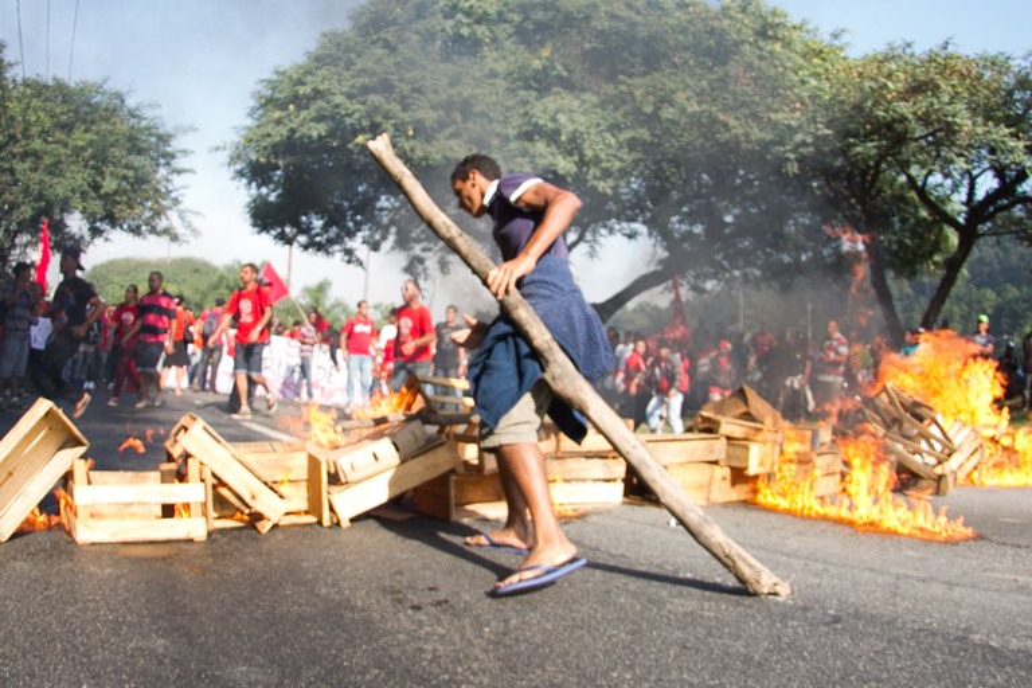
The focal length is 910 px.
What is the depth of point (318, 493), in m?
4.57
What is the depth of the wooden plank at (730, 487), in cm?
625.8
